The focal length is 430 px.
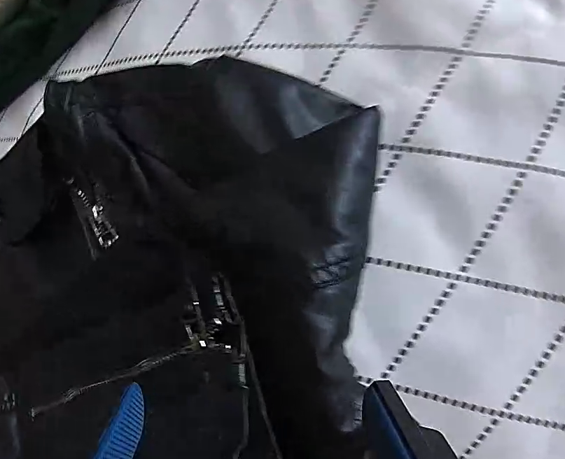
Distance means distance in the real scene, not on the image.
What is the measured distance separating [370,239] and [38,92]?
33.7 centimetres

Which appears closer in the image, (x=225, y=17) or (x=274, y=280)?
(x=274, y=280)

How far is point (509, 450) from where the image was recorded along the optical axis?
0.533 ft

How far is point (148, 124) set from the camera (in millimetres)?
259

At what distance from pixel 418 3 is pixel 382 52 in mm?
39

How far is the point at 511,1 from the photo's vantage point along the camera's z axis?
189 mm

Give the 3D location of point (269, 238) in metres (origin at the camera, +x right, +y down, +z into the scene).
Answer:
(-0.006, 0.004, 0.191)

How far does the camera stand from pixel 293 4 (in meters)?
0.25

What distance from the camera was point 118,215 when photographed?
26.0 centimetres

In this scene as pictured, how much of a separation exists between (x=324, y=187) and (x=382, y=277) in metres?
0.05

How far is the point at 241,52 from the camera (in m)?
0.26

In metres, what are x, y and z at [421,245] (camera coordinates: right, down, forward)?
(0.064, 0.007, 0.195)

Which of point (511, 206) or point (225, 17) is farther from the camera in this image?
point (225, 17)

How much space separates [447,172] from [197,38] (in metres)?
0.19

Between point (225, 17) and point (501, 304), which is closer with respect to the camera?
point (501, 304)

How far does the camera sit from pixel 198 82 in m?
0.25

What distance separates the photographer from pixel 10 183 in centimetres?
32.3

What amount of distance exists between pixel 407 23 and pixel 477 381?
18.4 centimetres

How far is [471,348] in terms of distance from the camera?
7.03 inches

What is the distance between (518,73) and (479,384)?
0.15 metres

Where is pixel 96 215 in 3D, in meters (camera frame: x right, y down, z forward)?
(-0.122, -0.011, 0.270)
